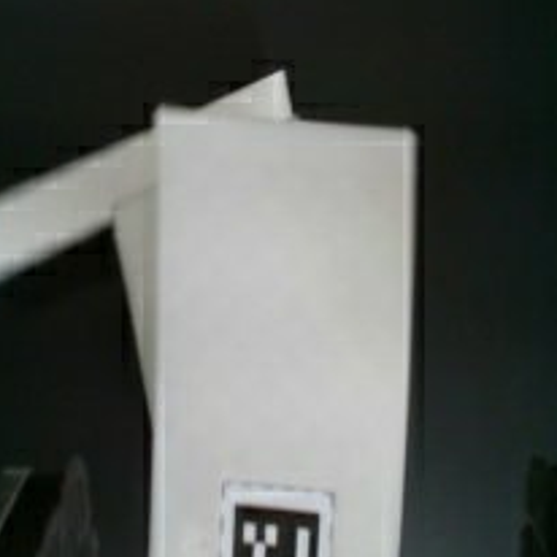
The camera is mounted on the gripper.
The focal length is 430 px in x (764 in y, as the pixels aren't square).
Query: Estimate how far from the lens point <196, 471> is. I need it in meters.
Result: 0.096 m
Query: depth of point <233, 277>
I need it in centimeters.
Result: 9.4 cm
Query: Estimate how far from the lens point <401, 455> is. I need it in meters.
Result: 0.102 m
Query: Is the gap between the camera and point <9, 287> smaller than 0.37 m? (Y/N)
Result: Y
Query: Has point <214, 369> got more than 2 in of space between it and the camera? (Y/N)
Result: Y
